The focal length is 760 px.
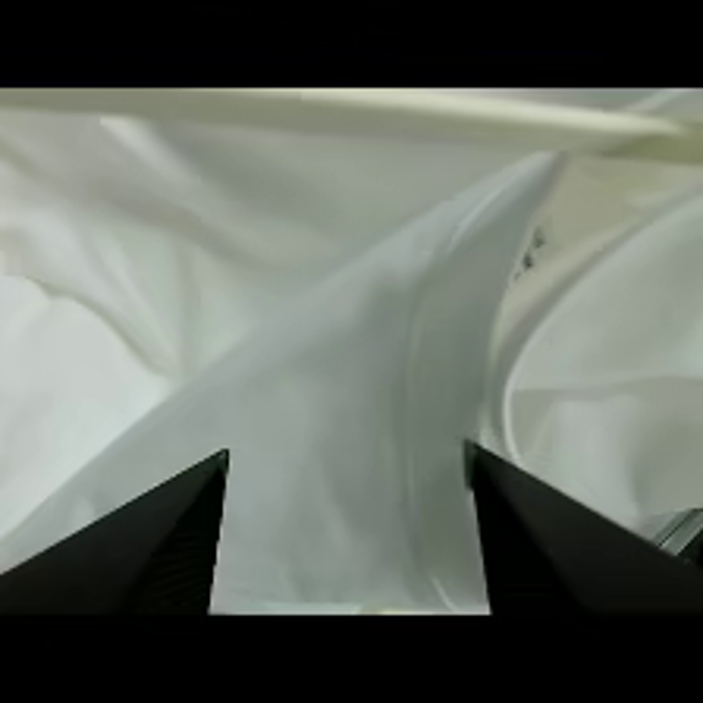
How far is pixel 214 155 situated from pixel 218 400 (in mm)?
106

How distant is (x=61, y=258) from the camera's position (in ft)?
0.99

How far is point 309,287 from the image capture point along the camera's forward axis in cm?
35.2

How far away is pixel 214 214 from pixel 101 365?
0.267 ft

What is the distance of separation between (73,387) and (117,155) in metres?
0.10

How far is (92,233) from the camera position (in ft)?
1.01

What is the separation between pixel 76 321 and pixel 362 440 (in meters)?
0.14

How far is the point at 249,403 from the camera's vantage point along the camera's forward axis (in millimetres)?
339

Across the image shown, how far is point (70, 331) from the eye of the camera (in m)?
0.30

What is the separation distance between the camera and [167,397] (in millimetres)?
321

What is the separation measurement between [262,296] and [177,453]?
80mm

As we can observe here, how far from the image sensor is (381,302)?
357 millimetres

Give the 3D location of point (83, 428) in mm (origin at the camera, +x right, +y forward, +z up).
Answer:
(-98, 302, -26)

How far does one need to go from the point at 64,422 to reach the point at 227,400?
0.229 feet

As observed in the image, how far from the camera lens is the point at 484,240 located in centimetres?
36.4

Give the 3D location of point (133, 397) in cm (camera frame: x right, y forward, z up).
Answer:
(-8.1, 31.3, -1.4)

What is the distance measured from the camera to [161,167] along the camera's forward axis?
12.45 inches

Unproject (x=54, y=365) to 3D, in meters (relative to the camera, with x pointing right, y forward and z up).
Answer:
(-0.108, 0.298, -0.001)
